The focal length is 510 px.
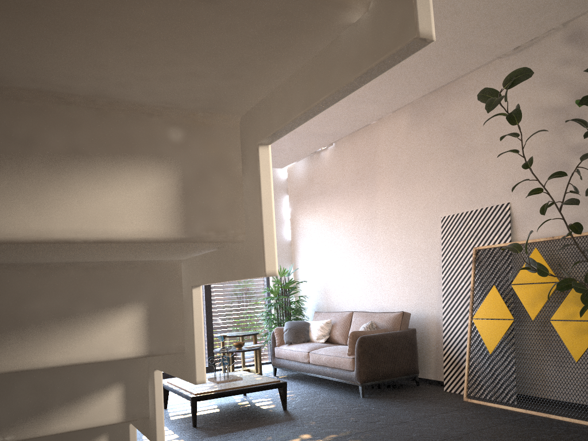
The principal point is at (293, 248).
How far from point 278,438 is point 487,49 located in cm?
407

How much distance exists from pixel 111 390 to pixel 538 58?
5217mm

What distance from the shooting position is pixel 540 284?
480 cm

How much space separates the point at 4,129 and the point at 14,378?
2.22 feet

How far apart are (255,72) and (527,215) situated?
202 inches

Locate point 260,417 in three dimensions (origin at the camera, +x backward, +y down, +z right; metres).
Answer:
(-5.10, 1.70, -0.33)

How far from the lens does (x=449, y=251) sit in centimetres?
592

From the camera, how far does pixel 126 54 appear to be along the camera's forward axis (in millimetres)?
499

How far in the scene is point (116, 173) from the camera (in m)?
0.61

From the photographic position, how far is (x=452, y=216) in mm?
5938

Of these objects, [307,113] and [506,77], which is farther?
[506,77]

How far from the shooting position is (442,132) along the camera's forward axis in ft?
19.9

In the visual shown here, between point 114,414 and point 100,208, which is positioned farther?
point 114,414

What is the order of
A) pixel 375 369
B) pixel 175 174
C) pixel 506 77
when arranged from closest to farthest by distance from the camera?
pixel 175 174, pixel 506 77, pixel 375 369

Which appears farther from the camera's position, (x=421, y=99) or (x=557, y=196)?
(x=421, y=99)

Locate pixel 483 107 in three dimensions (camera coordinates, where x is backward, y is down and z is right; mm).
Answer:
(-5549, -1537, 2065)

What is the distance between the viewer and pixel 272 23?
0.46 meters

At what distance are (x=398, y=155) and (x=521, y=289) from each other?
2.57 meters

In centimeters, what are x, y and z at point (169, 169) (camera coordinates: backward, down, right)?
(-64, -10, -16)

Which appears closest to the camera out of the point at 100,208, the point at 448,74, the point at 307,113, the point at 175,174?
the point at 307,113

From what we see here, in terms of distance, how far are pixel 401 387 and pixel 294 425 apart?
1925mm

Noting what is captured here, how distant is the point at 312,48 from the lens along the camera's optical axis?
510mm

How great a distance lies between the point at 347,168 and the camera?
776 cm
